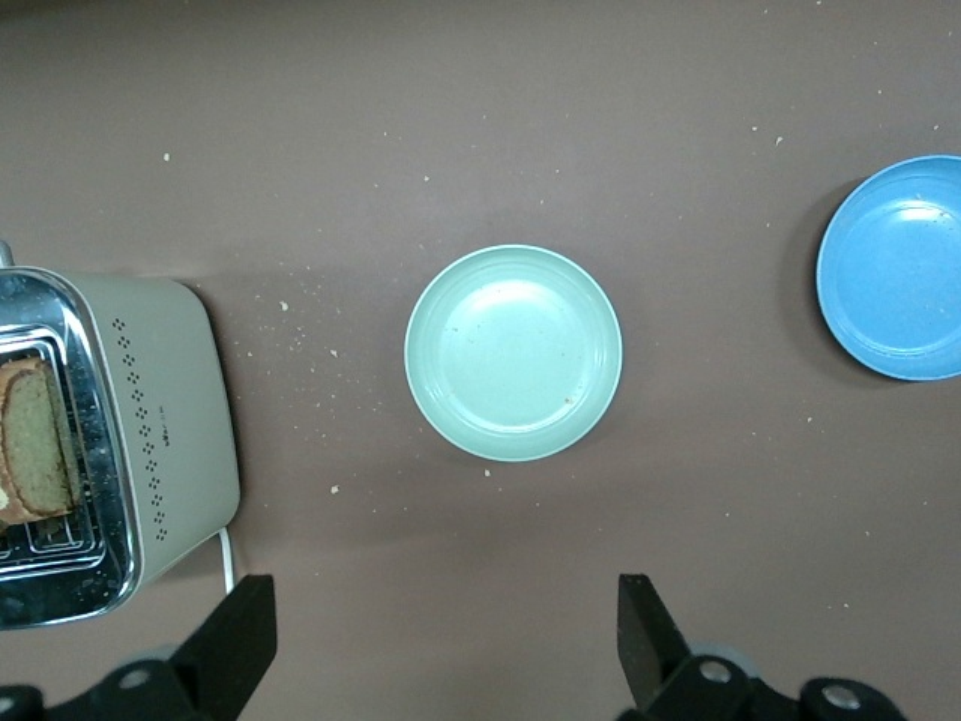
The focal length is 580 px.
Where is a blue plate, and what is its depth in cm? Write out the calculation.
Pixel: (900, 266)
Endpoints: (888, 167), (888, 376)
Apparent size = 376 - 167 = 209 px
Actual size ≈ 18.6 cm
Depth = focal length × actual size / apparent size = 580 × 18.6 / 209 = 51.6 cm
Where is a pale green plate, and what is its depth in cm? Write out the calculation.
Pixel: (512, 353)
Endpoints: (404, 353), (622, 353)
Apparent size = 622 - 404 = 218 px
Actual size ≈ 19.8 cm
Depth = focal length × actual size / apparent size = 580 × 19.8 / 218 = 52.7 cm
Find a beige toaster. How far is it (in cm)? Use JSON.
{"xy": [150, 407], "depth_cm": 43.0}
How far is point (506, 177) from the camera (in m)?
0.53
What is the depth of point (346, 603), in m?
0.58
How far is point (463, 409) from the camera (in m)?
0.55
